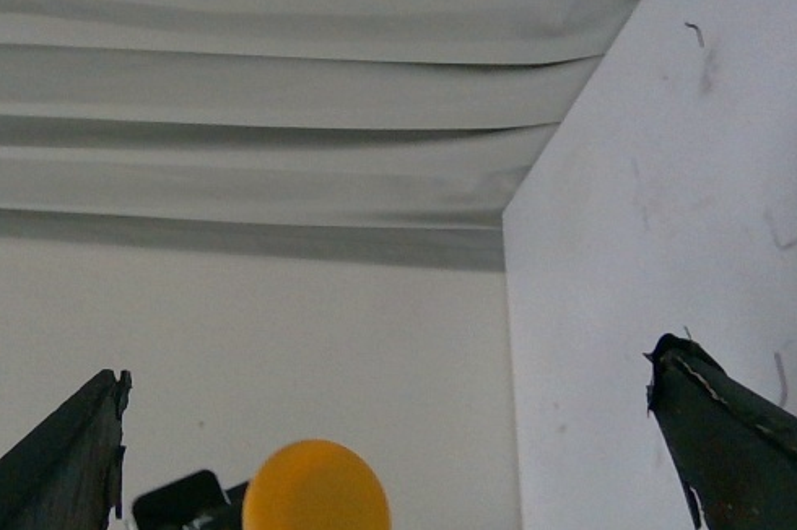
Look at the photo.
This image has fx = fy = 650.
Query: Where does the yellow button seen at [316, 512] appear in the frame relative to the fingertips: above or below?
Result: below
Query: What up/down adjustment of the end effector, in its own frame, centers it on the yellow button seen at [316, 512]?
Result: down 2.7 in
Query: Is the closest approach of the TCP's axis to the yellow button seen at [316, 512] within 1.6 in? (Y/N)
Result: N
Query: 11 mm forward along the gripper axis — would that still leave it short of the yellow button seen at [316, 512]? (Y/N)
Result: Y
